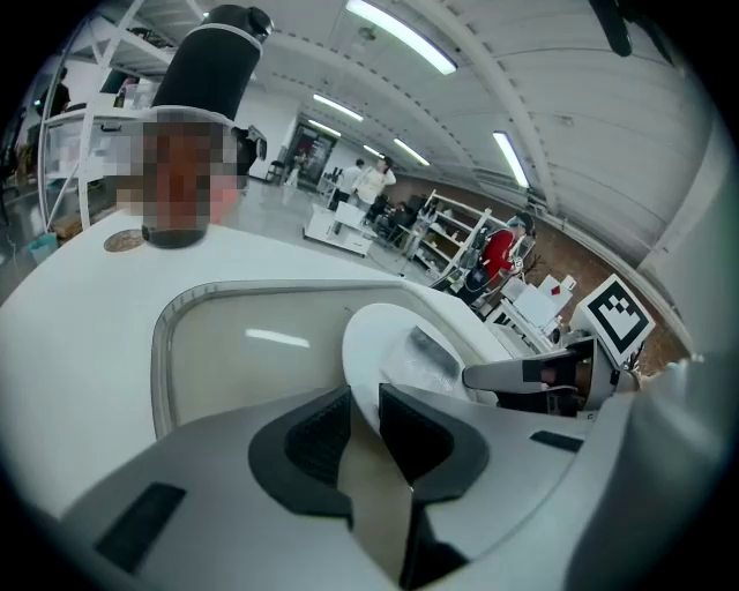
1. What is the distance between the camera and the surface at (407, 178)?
558.4 centimetres
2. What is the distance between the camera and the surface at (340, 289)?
22.8 centimetres
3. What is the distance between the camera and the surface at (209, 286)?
12.1 centimetres
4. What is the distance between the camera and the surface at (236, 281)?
14.0 centimetres
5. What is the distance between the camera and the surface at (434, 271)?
411.2 centimetres
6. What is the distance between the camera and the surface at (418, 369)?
16.0 centimetres
